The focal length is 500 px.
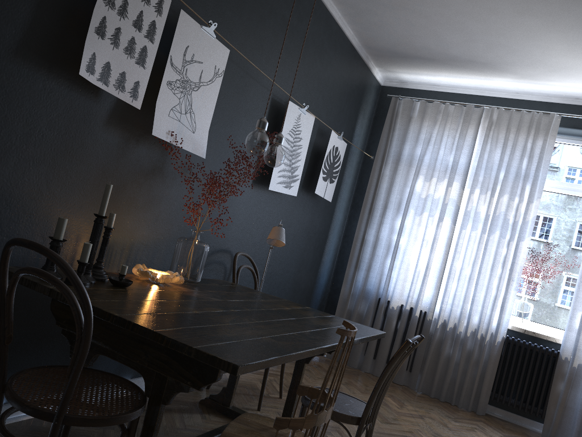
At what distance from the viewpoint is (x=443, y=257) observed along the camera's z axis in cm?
479

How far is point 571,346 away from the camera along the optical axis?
4.26 m

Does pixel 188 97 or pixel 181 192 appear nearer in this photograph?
pixel 188 97

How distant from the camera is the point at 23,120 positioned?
6.61 feet

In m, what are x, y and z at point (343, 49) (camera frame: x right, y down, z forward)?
(0.46, -1.57, 4.46)

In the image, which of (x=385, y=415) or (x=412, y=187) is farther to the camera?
(x=412, y=187)

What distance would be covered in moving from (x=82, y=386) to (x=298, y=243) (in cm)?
294

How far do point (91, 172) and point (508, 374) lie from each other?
13.1 feet

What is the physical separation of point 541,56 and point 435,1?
3.50 feet

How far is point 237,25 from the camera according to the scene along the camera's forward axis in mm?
3078

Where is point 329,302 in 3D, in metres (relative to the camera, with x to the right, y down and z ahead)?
(0.42, 0.81, 5.41)

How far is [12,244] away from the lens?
4.66 ft

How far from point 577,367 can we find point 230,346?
3774 millimetres

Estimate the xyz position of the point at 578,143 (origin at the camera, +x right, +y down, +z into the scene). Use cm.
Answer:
(271, -78, 476)

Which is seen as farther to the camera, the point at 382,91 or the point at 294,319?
the point at 382,91

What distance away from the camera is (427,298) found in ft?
15.9

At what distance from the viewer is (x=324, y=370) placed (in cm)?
462

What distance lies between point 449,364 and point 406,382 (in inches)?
18.7

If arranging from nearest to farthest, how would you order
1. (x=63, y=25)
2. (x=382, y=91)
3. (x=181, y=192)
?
(x=63, y=25) < (x=181, y=192) < (x=382, y=91)

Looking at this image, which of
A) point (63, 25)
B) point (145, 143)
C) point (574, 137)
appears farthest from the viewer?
point (574, 137)

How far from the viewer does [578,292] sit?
428 cm

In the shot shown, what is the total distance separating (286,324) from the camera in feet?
7.44

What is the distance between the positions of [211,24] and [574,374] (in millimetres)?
3920
